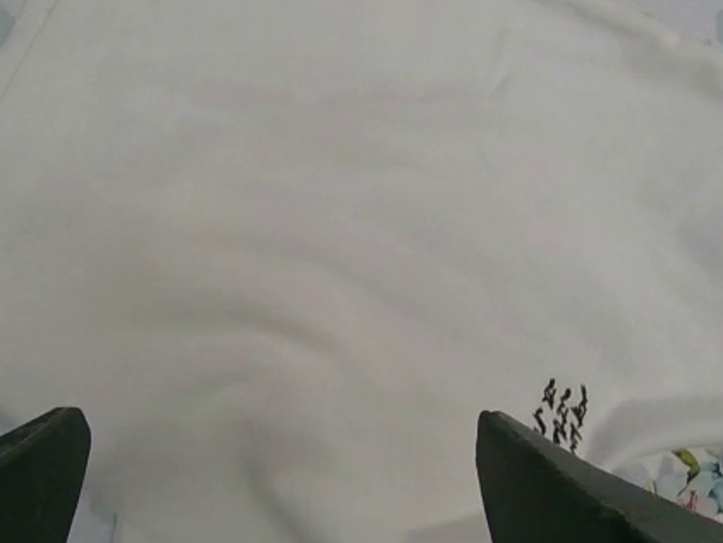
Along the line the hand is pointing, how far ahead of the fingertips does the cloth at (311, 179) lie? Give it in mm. Close to 125 millimetres.
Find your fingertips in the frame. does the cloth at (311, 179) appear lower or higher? The cloth at (311, 179) is higher in the frame.
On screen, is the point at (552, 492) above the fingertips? No.
